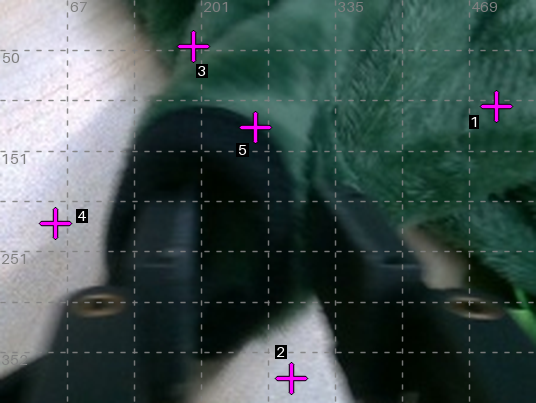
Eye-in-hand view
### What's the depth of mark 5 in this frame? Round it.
approx. 9 centimeters

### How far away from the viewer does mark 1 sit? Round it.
approx. 11 centimeters

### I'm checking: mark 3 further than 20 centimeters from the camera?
no

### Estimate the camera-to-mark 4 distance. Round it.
approx. 11 centimeters

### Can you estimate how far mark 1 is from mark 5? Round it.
approx. 6 centimeters

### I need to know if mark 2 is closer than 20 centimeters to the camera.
yes

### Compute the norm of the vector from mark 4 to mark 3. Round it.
approx. 5 centimeters

